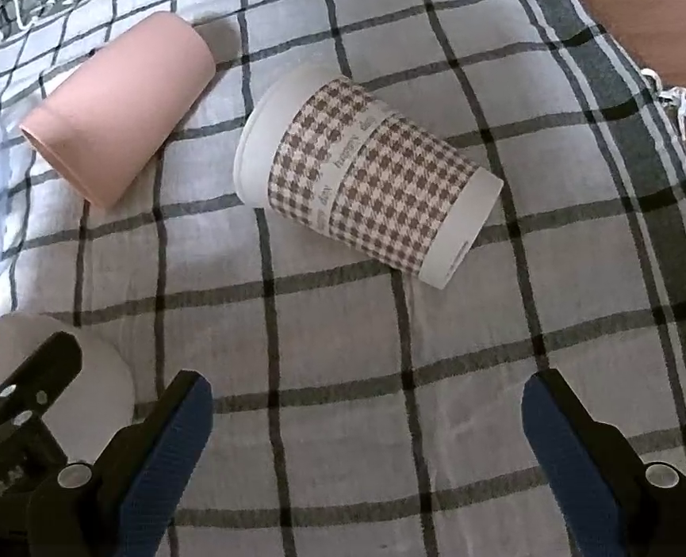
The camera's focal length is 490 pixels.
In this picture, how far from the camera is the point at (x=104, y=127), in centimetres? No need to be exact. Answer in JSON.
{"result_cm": 22}
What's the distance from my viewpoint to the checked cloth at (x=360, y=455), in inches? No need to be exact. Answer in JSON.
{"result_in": 8}
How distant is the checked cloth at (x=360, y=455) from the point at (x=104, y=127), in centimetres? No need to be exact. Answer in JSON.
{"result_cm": 20}
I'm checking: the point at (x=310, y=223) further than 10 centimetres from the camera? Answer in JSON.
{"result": true}
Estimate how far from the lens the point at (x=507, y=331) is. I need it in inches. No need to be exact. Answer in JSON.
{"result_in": 8}
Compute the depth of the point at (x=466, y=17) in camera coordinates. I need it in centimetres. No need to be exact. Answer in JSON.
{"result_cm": 26}
